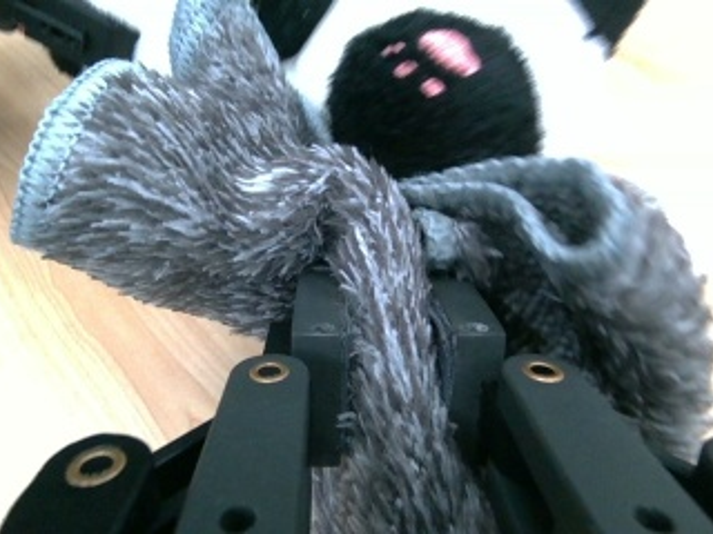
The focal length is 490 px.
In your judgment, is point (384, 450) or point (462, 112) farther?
point (462, 112)

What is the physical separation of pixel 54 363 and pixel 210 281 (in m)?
0.16

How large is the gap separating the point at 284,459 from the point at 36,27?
20.7 cm

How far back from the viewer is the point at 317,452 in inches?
3.16

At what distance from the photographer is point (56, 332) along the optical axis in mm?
218

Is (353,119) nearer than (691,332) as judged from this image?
No

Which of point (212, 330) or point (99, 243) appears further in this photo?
point (212, 330)

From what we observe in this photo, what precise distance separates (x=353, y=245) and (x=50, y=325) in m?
0.20

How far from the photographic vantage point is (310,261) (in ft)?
0.32

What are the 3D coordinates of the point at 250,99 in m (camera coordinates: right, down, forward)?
(-0.023, -0.036, 0.104)

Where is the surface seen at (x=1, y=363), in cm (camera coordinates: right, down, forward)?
(-16.3, 4.4, 21.4)

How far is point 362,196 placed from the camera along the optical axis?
0.298ft

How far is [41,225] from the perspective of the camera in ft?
0.27

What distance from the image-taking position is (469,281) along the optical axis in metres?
0.10

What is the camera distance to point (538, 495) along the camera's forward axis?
0.06 meters

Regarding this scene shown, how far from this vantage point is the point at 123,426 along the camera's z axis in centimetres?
19.9

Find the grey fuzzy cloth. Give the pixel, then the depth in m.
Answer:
(235, 234), 0.093 m

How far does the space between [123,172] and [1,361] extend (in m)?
0.19
